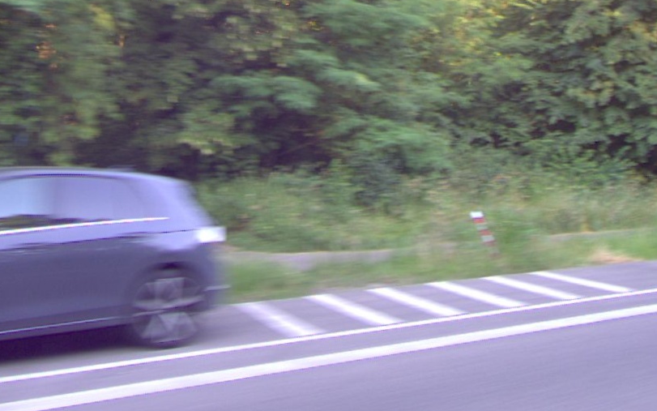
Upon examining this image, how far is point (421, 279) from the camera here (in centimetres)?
1021

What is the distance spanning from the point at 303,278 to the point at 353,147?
8329 mm

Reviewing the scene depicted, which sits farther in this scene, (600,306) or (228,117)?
(228,117)

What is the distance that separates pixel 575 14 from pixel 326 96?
7.70 metres

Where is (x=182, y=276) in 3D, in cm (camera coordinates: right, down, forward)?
(-124, 58, 675)

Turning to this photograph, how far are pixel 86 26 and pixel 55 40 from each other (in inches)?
26.2

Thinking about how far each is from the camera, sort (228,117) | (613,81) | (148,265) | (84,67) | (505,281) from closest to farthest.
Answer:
(148,265)
(505,281)
(84,67)
(228,117)
(613,81)

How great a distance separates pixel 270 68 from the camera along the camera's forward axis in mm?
18083

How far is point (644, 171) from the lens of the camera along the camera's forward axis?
26.3 metres

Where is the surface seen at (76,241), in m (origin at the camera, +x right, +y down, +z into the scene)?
(-1.91, 0.28, 5.89)

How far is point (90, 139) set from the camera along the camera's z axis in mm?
22011

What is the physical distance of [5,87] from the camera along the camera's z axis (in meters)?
13.5

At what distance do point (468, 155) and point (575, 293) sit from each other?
14.9 m

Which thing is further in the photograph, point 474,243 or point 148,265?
point 474,243

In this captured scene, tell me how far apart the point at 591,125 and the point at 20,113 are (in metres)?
17.2

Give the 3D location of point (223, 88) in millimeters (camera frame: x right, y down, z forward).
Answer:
(-2409, -2584, 18279)

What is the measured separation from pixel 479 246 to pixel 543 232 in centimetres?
139

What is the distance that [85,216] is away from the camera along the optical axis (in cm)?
604

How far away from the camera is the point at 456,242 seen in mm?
12837

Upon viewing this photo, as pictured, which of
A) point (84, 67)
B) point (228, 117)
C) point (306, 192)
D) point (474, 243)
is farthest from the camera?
point (228, 117)

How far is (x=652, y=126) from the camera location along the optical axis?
24211mm

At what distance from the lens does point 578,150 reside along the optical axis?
22832mm

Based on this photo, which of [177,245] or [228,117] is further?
[228,117]
